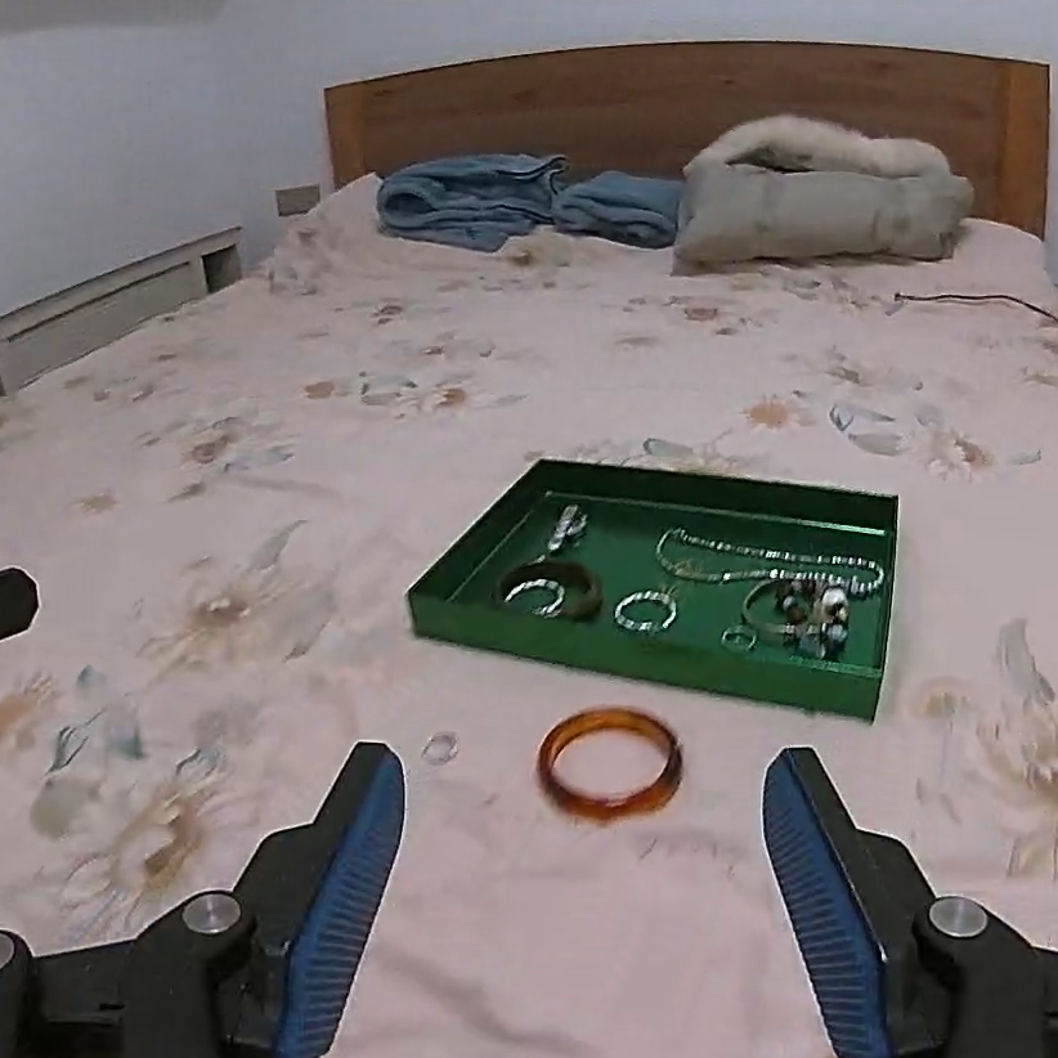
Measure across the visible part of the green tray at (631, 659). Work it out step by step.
Real size ≈ 31.3 cm
Edge pixels: (456, 541), (890, 610)
Apparent size = √((890 − 456)² + (610 − 541)²) = 439 px
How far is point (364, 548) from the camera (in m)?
0.62
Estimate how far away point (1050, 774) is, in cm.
36.1
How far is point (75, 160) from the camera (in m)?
1.62
